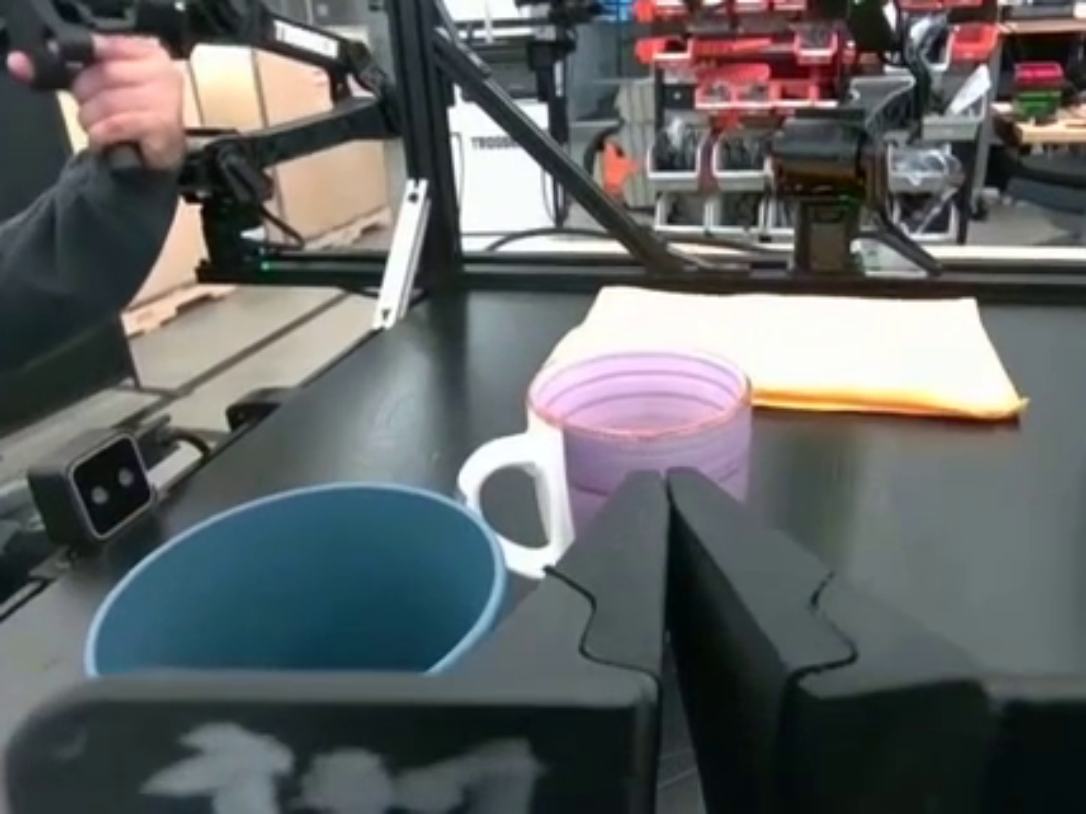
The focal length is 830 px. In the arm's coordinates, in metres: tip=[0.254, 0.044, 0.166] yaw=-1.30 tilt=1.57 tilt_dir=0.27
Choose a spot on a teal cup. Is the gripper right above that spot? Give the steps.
Teal cup: at (295, 587)
Going straight down, the gripper lands: below the picture
Offset right in the picture: about -0.088 m
Offset up in the picture: about 0.082 m
Picture right, in the arm's axes = (cos(yaw), sin(yaw)) = (cos(-1.30), sin(-1.30)) = (0.267, -0.964)
Picture up, in the arm's axes = (-sin(yaw), cos(yaw)) = (0.964, 0.267)
Move = offset right * picture right + offset up * picture up = -0.088 * (0.267, -0.964) + 0.082 * (0.964, 0.267) = (0.056, 0.107) m
Target = tip + move = (0.254, 0.044) + (0.056, 0.107) = (0.310, 0.151) m
Length of the move = sqrt(0.056^2 + 0.107^2) = 0.121 m
Lined up (within 0.02 m)? 0.121 >= 0.02, so no
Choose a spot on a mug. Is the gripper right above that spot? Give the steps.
Mug: at (638, 439)
Going straight down, the gripper lands: below the picture
Offset right in the picture: about 0.004 m
Offset up in the picture: about 0.157 m
Picture right, in the arm's axes = (cos(yaw), sin(yaw)) = (cos(-1.30), sin(-1.30)) = (0.267, -0.964)
Picture up, in the arm's axes = (-sin(yaw), cos(yaw)) = (0.964, 0.267)
Move = offset right * picture right + offset up * picture up = 0.004 * (0.267, -0.964) + 0.157 * (0.964, 0.267) = (0.152, 0.038) m
Target = tip + move = (0.254, 0.044) + (0.152, 0.038) = (0.406, 0.082) m
Length of the move = sqrt(0.152^2 + 0.038^2) = 0.157 m
Lined up (within 0.02 m)? 0.157 >= 0.02, so no
